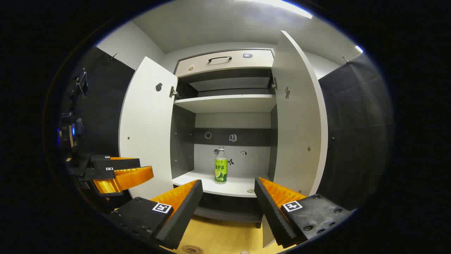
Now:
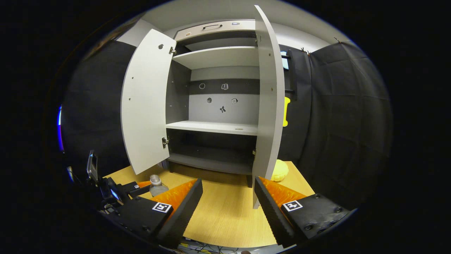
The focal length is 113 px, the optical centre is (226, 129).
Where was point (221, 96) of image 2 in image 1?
[229, 148]
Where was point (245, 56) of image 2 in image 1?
[258, 104]
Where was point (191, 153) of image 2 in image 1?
[198, 203]
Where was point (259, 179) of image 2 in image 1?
on the gripper
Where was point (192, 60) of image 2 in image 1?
[197, 104]
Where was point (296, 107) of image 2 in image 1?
hidden
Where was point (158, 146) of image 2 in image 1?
hidden
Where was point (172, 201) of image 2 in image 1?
on the gripper
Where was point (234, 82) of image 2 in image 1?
[244, 133]
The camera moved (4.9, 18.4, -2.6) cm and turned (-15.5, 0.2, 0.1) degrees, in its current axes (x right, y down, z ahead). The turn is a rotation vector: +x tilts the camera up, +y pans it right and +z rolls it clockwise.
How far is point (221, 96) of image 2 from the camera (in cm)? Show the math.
In image 1: (229, 148)
Lens distortion: too large to triangulate
Estimated depth ~ 69.1 cm
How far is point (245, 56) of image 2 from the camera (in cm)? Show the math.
In image 1: (258, 104)
Lens distortion: too large to triangulate
Estimated depth ~ 48.9 cm
